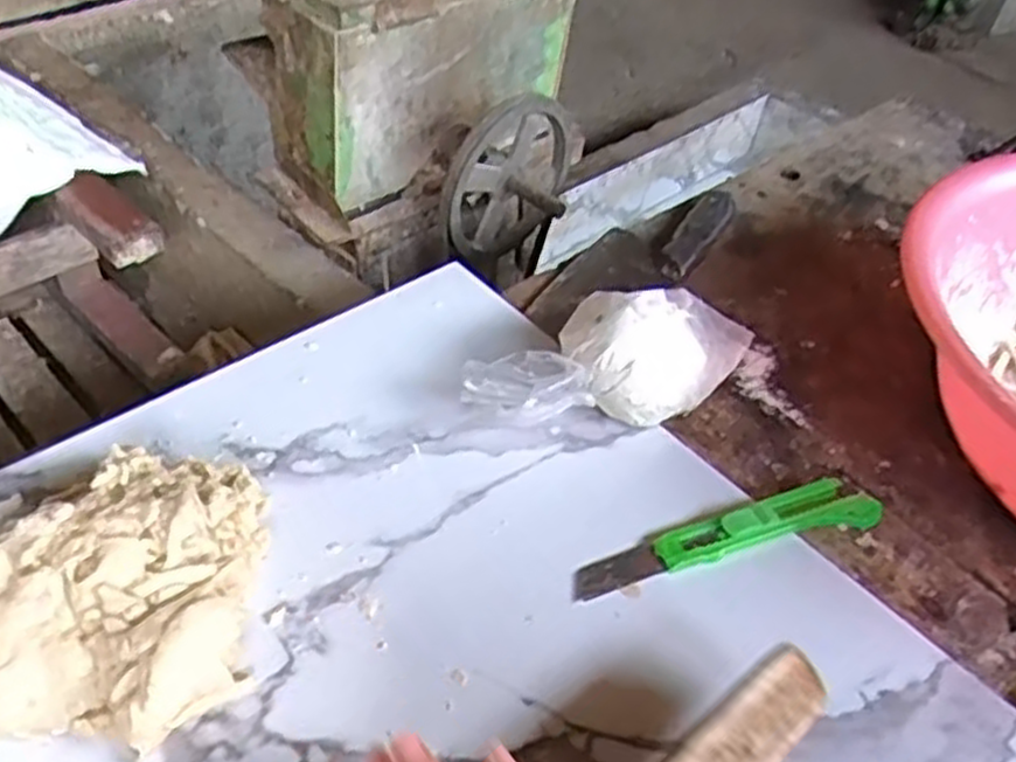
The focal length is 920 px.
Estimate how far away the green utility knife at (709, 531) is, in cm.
52.2
